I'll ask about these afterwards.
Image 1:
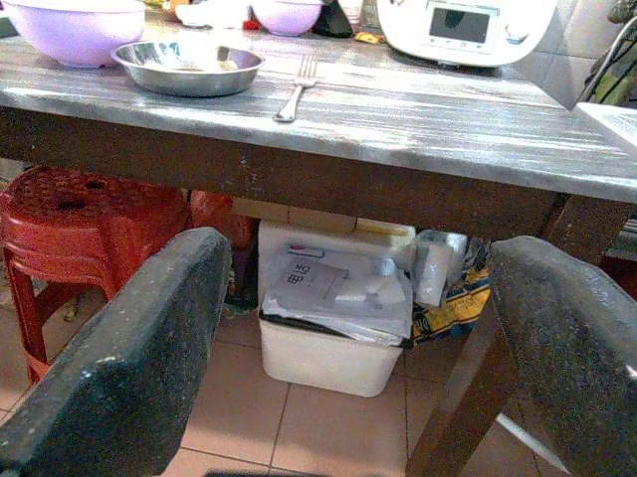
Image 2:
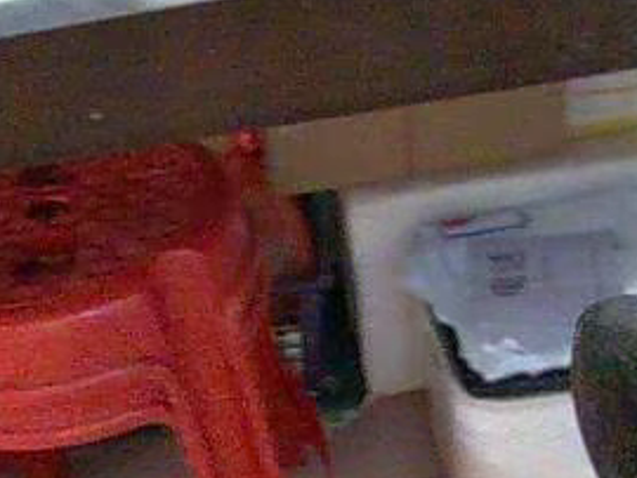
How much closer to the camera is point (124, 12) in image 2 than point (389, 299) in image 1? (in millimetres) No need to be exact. 465mm
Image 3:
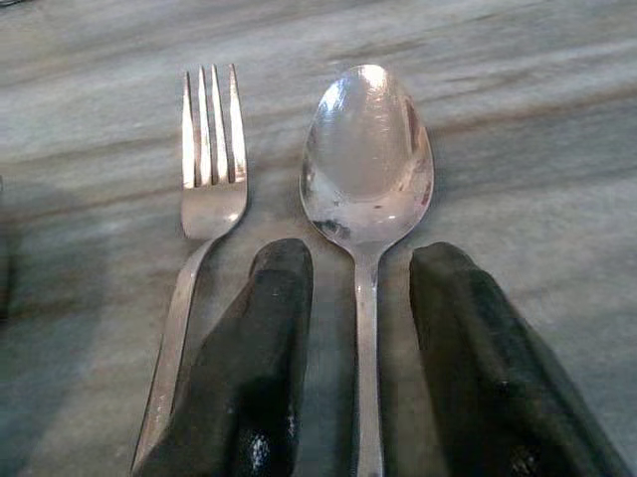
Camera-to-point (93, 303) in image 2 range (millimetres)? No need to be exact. 627mm
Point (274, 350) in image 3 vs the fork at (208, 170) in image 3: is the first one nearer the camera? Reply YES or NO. YES
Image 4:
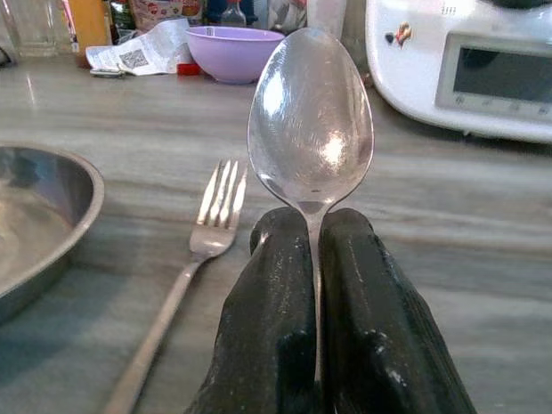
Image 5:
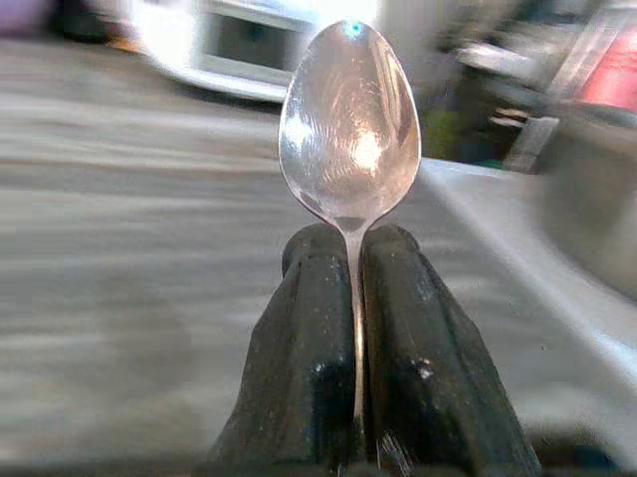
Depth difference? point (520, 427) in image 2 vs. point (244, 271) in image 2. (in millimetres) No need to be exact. 187mm
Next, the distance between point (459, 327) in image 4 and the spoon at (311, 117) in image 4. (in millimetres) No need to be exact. 113mm
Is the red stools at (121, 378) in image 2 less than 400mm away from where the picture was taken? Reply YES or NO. NO
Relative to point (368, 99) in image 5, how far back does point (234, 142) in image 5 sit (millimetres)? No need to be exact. 328mm
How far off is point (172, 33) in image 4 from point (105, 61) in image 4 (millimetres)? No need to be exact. 105mm
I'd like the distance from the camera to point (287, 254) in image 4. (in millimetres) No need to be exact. 73mm
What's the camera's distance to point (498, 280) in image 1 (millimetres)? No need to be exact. 99mm
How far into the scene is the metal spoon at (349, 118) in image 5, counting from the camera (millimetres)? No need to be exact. 117mm
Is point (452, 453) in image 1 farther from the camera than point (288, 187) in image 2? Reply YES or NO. NO
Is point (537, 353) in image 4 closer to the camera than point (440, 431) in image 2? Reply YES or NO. YES
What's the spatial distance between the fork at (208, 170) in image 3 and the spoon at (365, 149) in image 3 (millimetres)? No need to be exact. 55mm
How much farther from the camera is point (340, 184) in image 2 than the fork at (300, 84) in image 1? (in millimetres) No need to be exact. 537mm
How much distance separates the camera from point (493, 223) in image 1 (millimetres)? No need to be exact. 411mm
